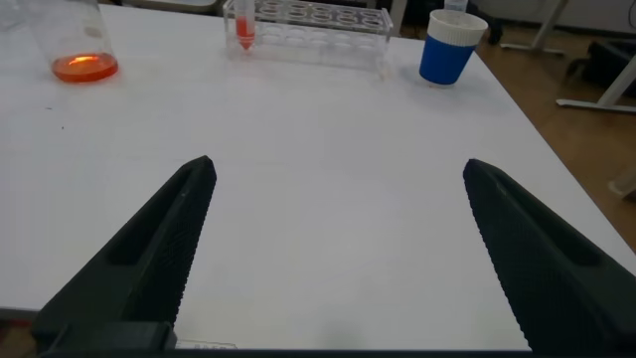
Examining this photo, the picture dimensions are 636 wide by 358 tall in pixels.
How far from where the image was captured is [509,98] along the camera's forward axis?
48.2 cm

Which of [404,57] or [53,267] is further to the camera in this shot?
[404,57]

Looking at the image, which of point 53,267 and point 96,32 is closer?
point 53,267

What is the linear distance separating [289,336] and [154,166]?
209 mm

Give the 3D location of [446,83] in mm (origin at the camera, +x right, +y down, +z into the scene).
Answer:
(199, -151, 486)

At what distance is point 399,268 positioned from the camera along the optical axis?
0.258 m

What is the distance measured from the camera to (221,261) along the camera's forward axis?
248mm

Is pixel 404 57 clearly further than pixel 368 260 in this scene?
Yes

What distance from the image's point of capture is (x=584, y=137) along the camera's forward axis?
5.939ft

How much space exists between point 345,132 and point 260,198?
14.3 cm

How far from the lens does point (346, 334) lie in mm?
217

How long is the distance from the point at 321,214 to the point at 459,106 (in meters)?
0.288

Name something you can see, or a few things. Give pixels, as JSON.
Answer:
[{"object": "red-orange-filled clear test tube", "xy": [242, 25]}]

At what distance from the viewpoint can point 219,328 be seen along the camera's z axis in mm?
213

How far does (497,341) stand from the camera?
22.3cm

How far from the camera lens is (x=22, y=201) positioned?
0.270 m

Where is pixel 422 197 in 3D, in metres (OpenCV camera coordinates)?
(0.106, 0.015, 0.318)

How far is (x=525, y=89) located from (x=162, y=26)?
7.821 ft
